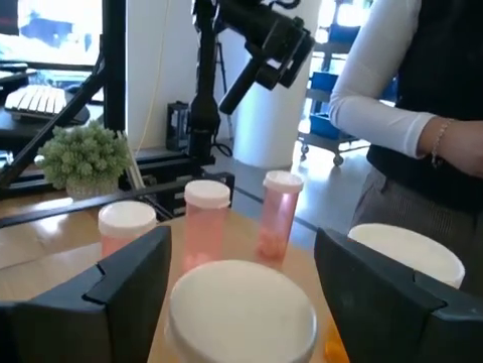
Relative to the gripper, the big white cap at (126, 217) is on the left.
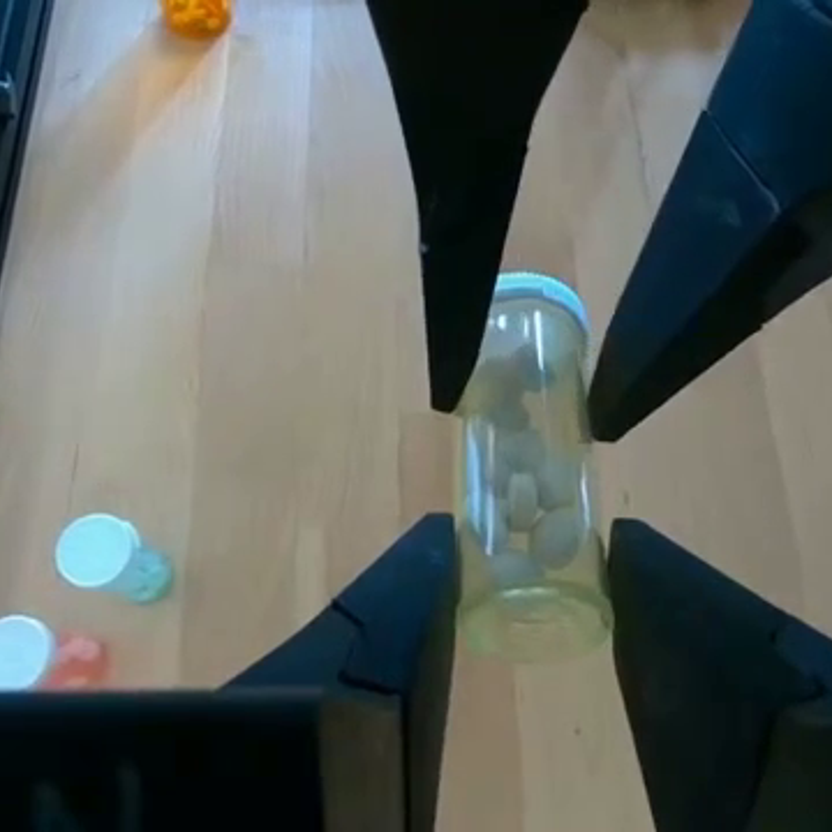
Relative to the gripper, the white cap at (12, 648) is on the left.
